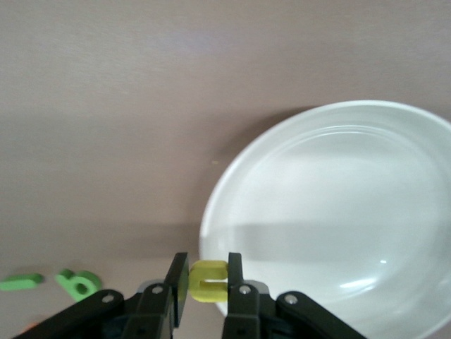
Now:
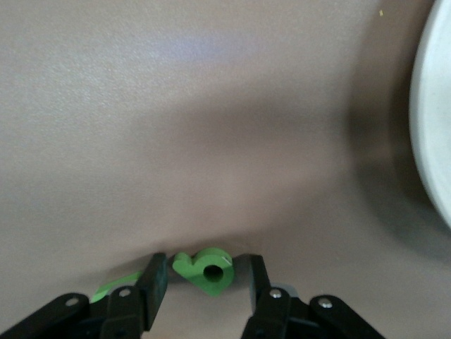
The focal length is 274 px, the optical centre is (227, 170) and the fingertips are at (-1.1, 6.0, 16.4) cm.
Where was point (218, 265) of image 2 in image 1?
[85, 284]
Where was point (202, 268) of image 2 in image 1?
[75, 283]
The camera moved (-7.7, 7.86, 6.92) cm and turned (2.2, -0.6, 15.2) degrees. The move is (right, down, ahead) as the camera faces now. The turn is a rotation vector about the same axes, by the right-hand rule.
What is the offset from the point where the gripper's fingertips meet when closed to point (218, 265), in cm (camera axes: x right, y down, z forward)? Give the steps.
In image 1: (85, 284)
Lens distortion: small
Without the rotation = (85, 284) rotated by (-2.2, 0.6, -15.2) degrees = (123, 329)
Disparity in x = 123 - 218 = -95 px
Pixels from centre = 123 - 227 = -104 px
Depth = (focal length × move right - pixels from centre × move ahead) / disparity = (274 × (-7.7) - (-104) × 6.92) / (-95) = (-2109.8 - (-719.68)) / (-95) = -1390.12 / (-95) = 14.6 cm
Right of the camera = (x - centre x) × depth / focal length = (218 - 227) × 14.6 / 274 = -0.5 cm
Down from the camera = (y - centre y) × depth / focal length = (265 - 170) × 14.6 / 274 = 5.1 cm
Offset = (right, down, depth) - fingertips = (-0.5, 5.1, 14.6) - (-1.1, 6.0, 16.4) = (0.6, -0.9, -1.8) cm
If I closed now, would that point be between the fingertips? maybe
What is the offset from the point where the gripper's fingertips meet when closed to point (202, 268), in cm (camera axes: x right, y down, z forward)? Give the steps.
In image 1: (75, 283)
Lens distortion: small
Without the rotation = (75, 283) rotated by (-2.2, 0.6, -15.2) degrees = (113, 331)
Disparity in x = 113 - 202 = -89 px
Pixels from centre = 113 - 227 = -114 px
Depth = (focal length × move right - pixels from centre × move ahead) / disparity = (274 × (-7.7) - (-114) × 6.92) / (-89) = (-2109.8 - (-788.88)) / (-89) = -1320.92 / (-89) = 14.8 cm
Right of the camera = (x - centre x) × depth / focal length = (202 - 227) × 14.8 / 274 = -1.4 cm
Down from the camera = (y - centre y) × depth / focal length = (268 - 170) × 14.8 / 274 = 5.3 cm
Offset = (right, down, depth) - fingertips = (-1.4, 5.3, 14.8) - (-1.1, 6.0, 16.4) = (-0.3, -0.7, -1.6) cm
If I closed now, would that point be between the fingertips? yes
